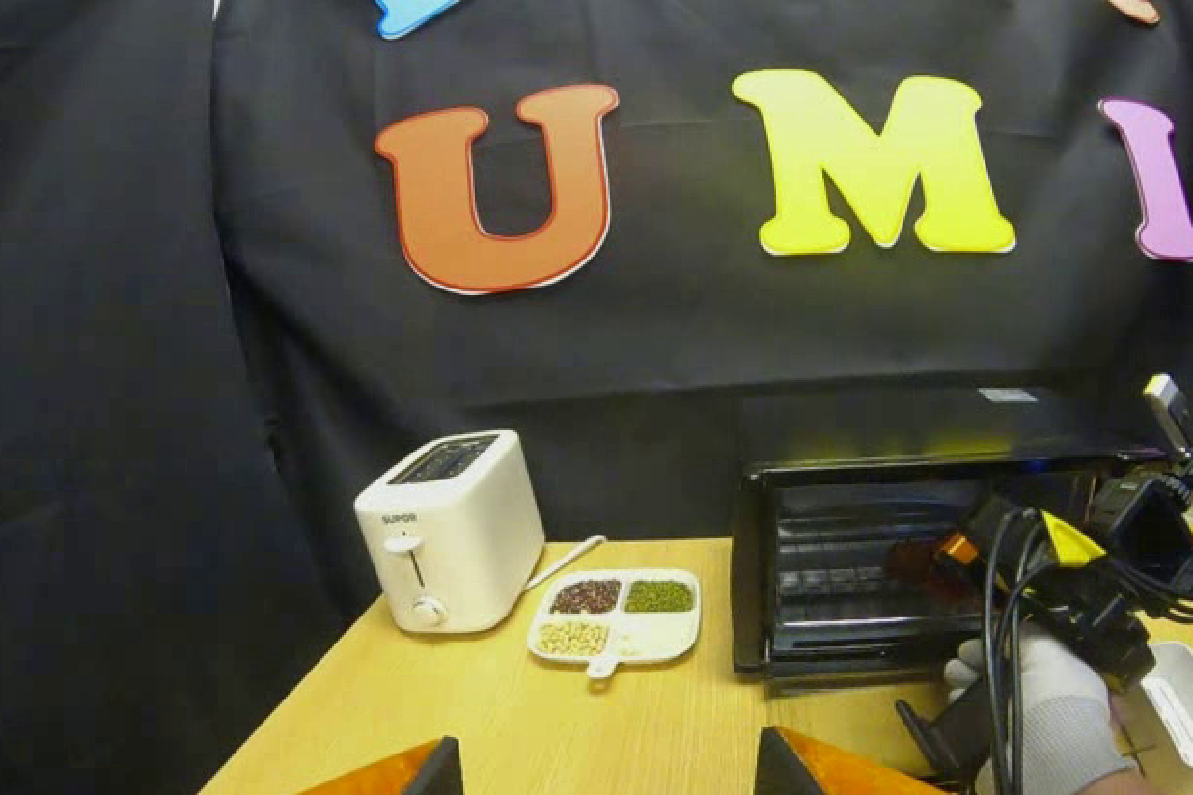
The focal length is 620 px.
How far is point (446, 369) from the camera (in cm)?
70.9
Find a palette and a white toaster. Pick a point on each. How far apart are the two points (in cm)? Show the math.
Palette: at (614, 616), depth ≈ 53.4 cm
White toaster: at (443, 510), depth ≈ 50.3 cm
Gap in the image plane ≈ 18.0 cm
Depth gap = 53.4 - 50.3 = 3.1 cm
Total distance = √(gap in the image plane² + depth gap²) = √(18.0² + 3.1²) = 18.3 cm
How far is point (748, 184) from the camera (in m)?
0.622
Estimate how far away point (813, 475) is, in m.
0.375
